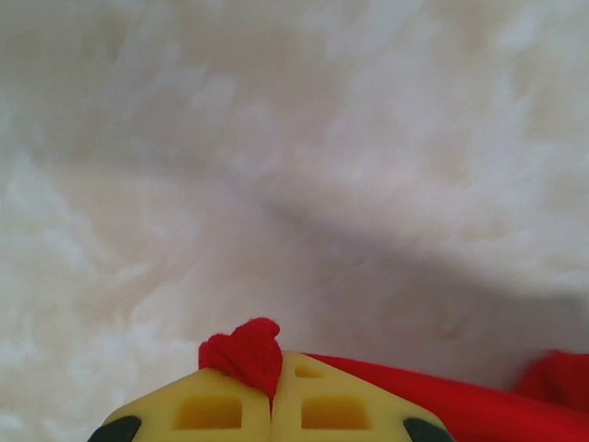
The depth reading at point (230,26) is 0.181 meters.
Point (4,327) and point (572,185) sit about 0.255 meters from each other.
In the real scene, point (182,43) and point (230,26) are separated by 0.022 meters, point to point.
